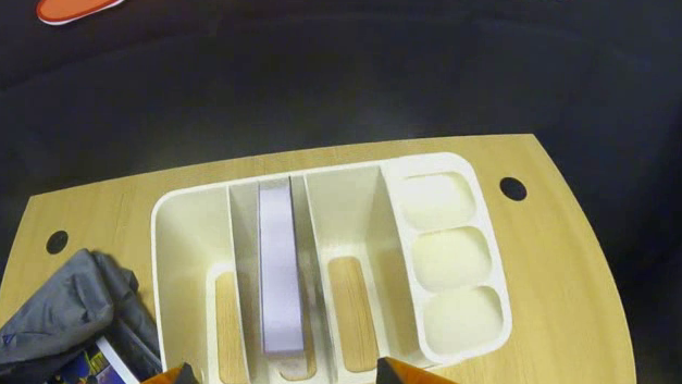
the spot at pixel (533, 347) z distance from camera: 40.1cm
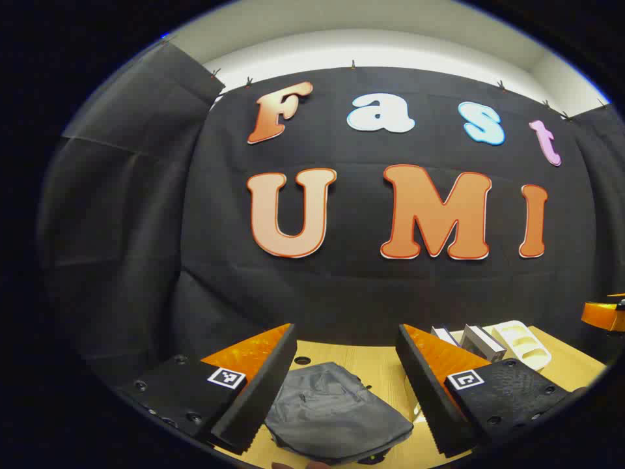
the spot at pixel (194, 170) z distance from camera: 74.5cm
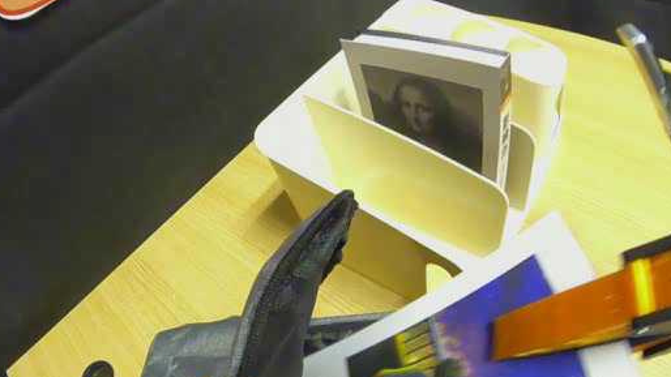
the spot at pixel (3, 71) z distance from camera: 30.7cm
